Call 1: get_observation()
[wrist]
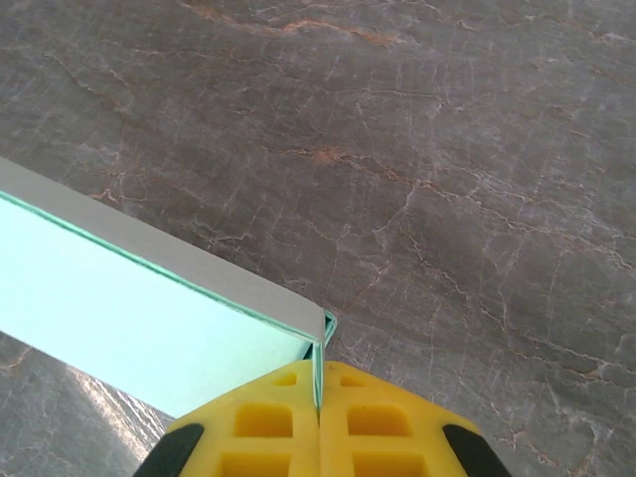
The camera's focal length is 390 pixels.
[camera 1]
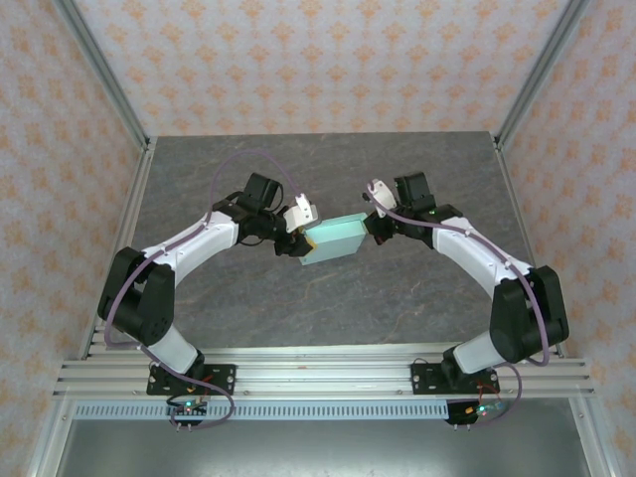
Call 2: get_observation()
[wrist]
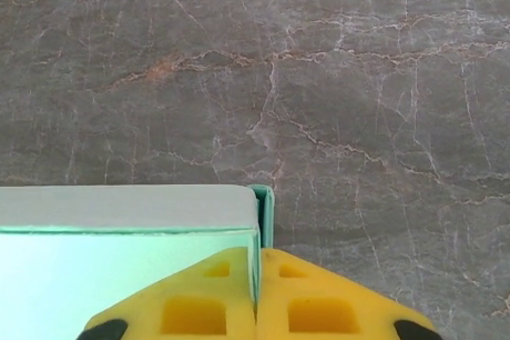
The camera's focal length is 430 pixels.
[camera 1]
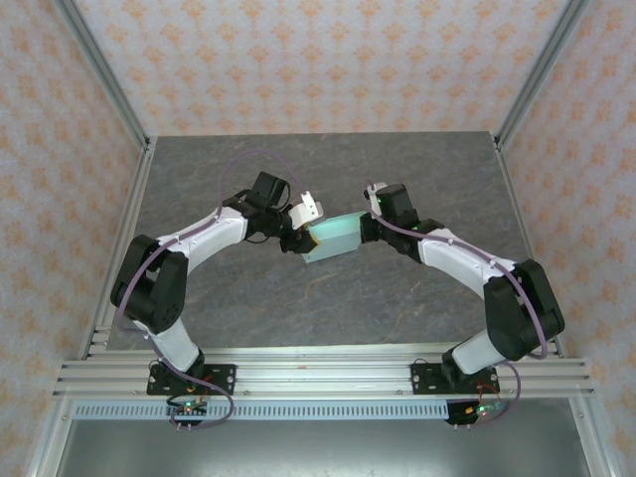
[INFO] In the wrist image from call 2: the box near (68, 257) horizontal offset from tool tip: left: 1.6 inches
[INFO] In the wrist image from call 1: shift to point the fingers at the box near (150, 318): left: 1.7 inches, then up: 0.5 inches
